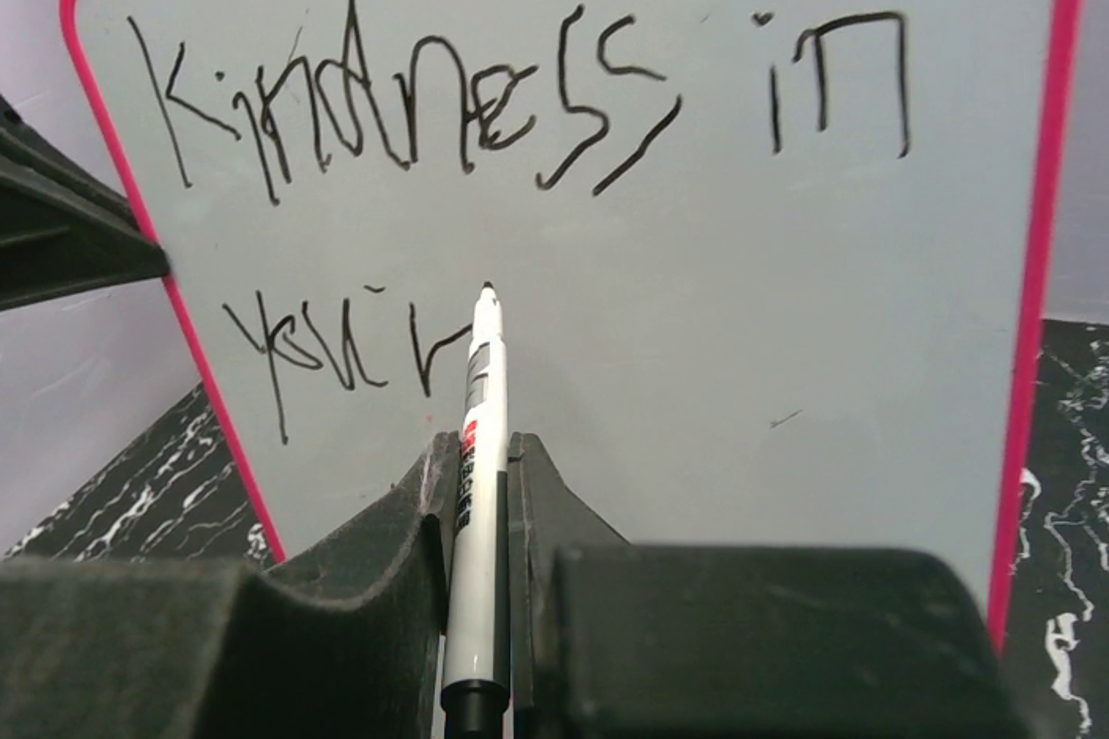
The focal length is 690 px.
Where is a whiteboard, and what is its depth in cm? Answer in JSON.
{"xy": [730, 167], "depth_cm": 19.9}
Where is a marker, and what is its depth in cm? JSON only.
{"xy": [476, 679], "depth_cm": 8.9}
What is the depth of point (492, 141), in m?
0.214
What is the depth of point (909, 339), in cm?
20.5
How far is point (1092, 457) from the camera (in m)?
0.452
